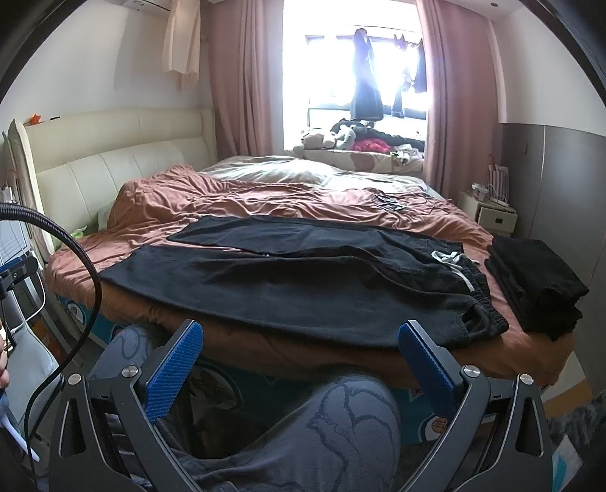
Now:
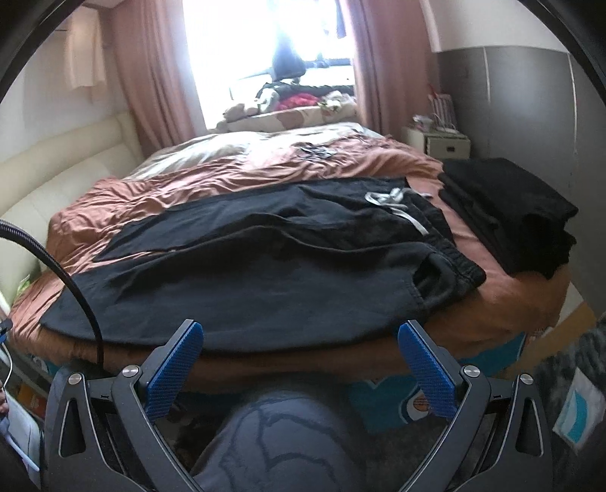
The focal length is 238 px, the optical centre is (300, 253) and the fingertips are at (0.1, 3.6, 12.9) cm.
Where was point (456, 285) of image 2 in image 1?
[488, 327]
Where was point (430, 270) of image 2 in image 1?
[473, 315]
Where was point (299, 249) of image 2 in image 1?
[384, 282]
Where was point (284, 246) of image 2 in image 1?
[372, 278]
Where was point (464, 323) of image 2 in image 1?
[487, 356]
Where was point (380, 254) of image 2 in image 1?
[441, 298]
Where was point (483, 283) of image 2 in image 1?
[505, 332]
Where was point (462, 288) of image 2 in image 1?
[492, 331]
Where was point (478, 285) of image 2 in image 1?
[502, 332]
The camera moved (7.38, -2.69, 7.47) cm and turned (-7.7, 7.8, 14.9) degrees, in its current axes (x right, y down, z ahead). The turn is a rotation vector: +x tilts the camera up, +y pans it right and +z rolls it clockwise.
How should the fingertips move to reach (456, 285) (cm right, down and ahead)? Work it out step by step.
In image 1: (488, 327)
Lens distortion: too large to triangulate
Depth ≈ 19.4 cm
Right of the camera ≈ 15.2 cm
Down from the camera ≈ 3.1 cm
Offset = (right, down, depth) - fingertips = (15.2, 3.1, 19.4) - (0.1, 3.6, 12.9) = (15.1, -0.5, 6.5) cm
Would the fingertips close on that exact spot? no
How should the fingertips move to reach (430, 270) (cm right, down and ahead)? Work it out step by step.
In image 1: (473, 315)
Lens distortion: too large to triangulate
Depth ≈ 22.4 cm
Right of the camera ≈ 13.7 cm
Down from the camera ≈ 1.7 cm
Offset = (right, down, depth) - fingertips = (13.7, 1.7, 22.4) - (0.1, 3.6, 12.9) = (13.6, -1.9, 9.5) cm
Would the fingertips close on that exact spot? no
